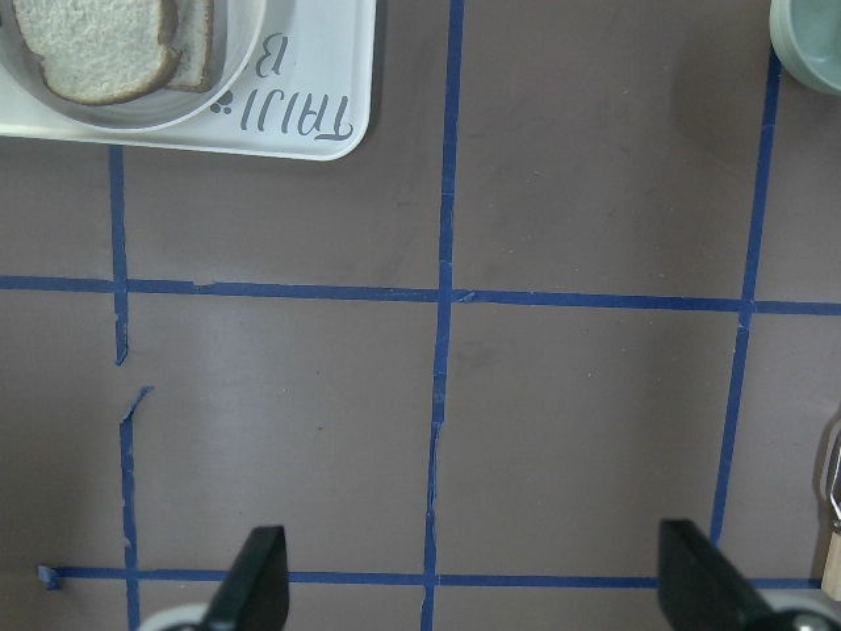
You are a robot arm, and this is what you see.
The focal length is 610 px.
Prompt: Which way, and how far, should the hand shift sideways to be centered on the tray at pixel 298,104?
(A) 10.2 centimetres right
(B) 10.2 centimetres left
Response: (B)

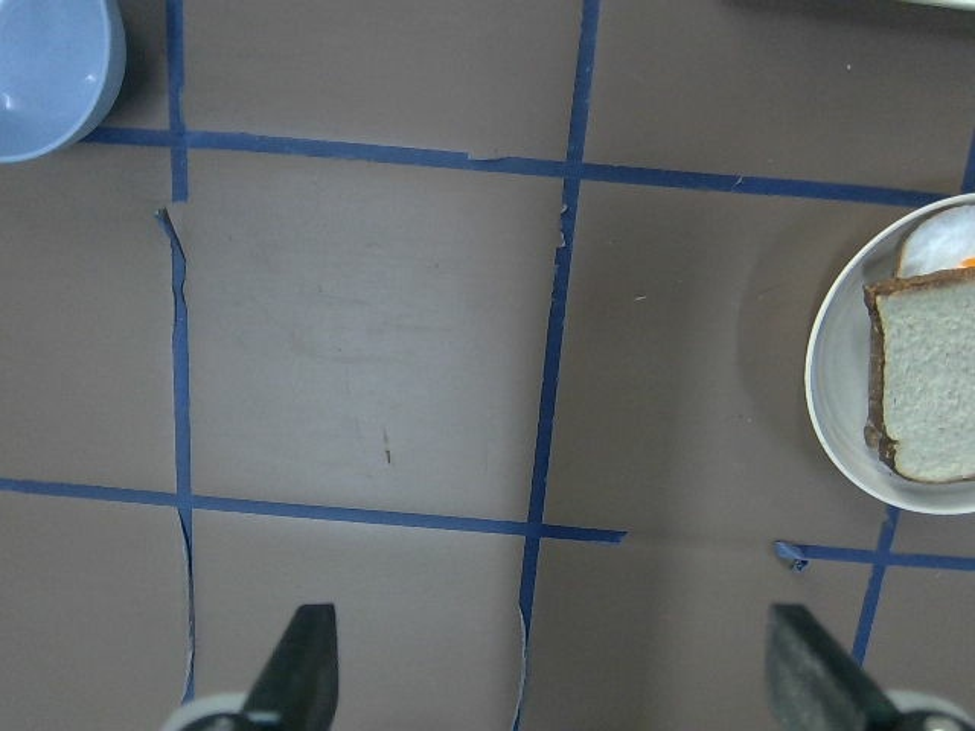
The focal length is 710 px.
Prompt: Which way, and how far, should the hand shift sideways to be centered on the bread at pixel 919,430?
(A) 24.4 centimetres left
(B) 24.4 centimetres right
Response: (B)

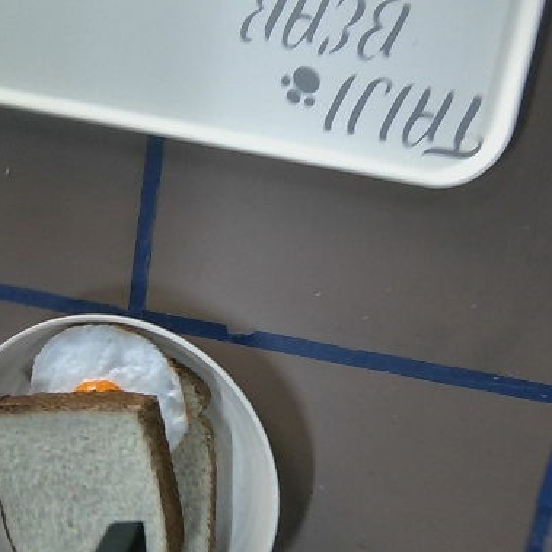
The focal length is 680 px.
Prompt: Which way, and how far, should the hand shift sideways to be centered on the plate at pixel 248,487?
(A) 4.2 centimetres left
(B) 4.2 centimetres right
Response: (A)

